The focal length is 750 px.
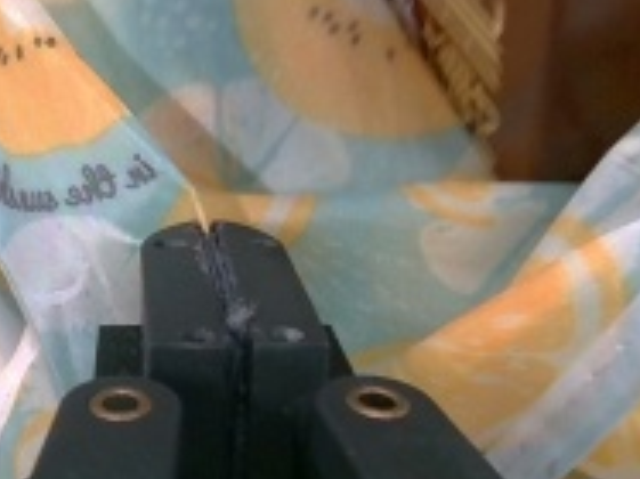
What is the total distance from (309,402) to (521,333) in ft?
0.130

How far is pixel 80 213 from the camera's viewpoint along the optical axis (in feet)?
0.369

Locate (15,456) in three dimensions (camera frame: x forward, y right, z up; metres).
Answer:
(0.114, -0.050, -0.036)

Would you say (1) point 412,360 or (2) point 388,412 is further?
(1) point 412,360

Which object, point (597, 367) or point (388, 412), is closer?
point (388, 412)

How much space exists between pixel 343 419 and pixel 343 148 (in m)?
0.083

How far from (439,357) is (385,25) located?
0.078 metres

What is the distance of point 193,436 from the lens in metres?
0.081

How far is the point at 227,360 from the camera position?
8.1cm

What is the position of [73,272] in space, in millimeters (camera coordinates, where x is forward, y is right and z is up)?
(111, -38, -5)

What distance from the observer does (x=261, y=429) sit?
83 millimetres

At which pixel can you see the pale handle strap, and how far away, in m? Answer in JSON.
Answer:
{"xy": [617, 333], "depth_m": 0.119}

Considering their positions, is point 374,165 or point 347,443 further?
point 374,165

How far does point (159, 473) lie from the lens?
63 millimetres

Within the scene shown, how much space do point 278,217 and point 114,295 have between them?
0.038 m

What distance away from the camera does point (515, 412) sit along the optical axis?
102mm

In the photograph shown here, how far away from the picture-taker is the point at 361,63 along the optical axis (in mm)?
152

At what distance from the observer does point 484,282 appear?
0.142 meters
